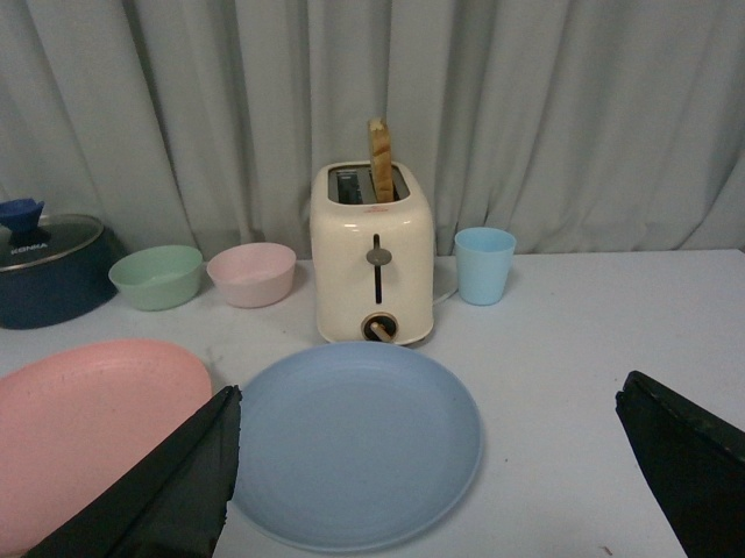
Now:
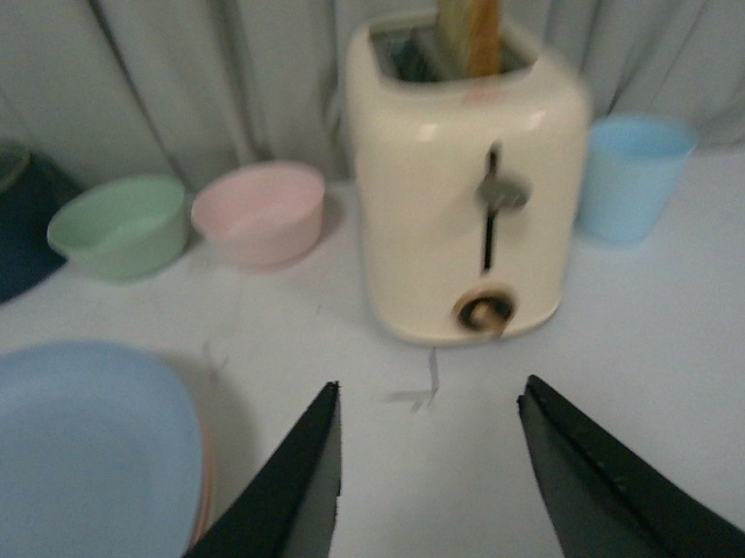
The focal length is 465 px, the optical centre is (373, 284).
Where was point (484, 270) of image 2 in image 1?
[377, 304]
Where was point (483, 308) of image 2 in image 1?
[376, 325]
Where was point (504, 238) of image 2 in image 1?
[386, 285]
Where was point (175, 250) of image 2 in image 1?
[190, 294]
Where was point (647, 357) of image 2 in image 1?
[477, 364]
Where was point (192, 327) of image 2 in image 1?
[200, 339]
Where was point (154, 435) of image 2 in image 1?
[176, 389]
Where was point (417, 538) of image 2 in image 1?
[324, 441]
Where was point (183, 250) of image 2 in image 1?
[196, 294]
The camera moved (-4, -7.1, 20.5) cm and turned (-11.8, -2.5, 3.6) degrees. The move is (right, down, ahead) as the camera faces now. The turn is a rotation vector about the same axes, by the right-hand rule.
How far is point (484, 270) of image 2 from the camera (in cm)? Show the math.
Same point in image 1: (377, 304)
Lens distortion: small
Corrected for the turn = (377, 304) rotated by (11.8, 2.5, -3.6) degrees = (396, 207)
Disparity in x = 396 − 484 = -88 px
Pixels from centre = 396 − 373 = 23 px
Depth = (focal length × move right − pixels from centre × move ahead) ÷ disparity = (465 × (-4) − 23 × 20.5) ÷ (-88) = (-1860 − 471.5) ÷ (-88) = -2331.5 ÷ (-88) = 26.5 cm
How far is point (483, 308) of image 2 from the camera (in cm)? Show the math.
Same point in image 1: (376, 325)
Lens distortion: small
Corrected for the turn = (376, 325) rotated by (11.8, 2.5, -3.6) degrees = (396, 228)
Disparity in x = 396 − 483 = -87 px
Pixels from centre = 396 − 373 = 23 px
Depth = (focal length × move right − pixels from centre × move ahead) ÷ disparity = (465 × (-4) − 23 × 20.5) ÷ (-87) = (-1860 − 471.5) ÷ (-87) = -2331.5 ÷ (-87) = 26.8 cm
